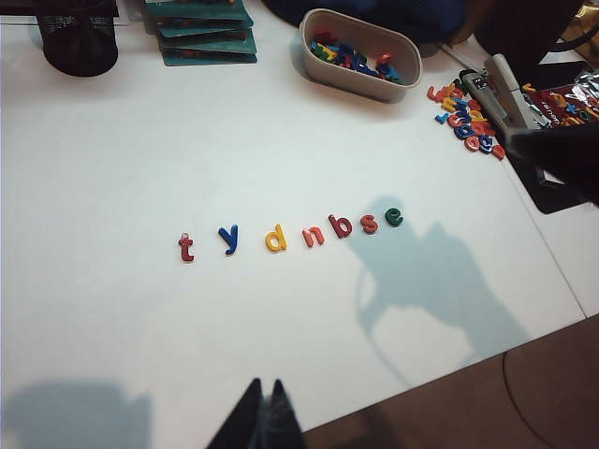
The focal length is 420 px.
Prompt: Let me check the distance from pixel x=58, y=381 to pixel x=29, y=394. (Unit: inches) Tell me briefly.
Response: Close to 0.9 inches.

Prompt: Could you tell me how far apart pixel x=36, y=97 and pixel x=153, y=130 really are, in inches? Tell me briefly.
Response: ~5.2 inches

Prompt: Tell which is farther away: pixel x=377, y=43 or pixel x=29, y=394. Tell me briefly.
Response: The more distant is pixel x=377, y=43.

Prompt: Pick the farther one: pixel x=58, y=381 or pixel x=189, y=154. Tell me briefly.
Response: The more distant is pixel x=189, y=154.

